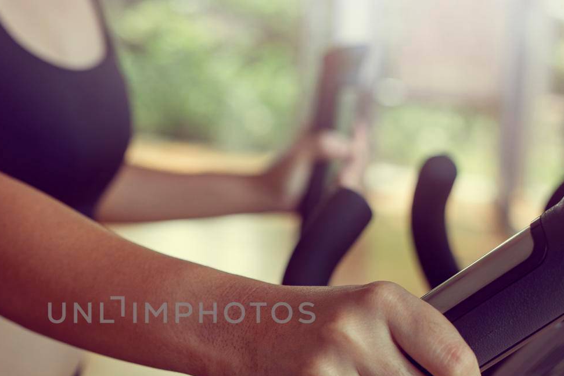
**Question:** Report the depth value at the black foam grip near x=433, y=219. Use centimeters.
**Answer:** ~107.1 centimeters.

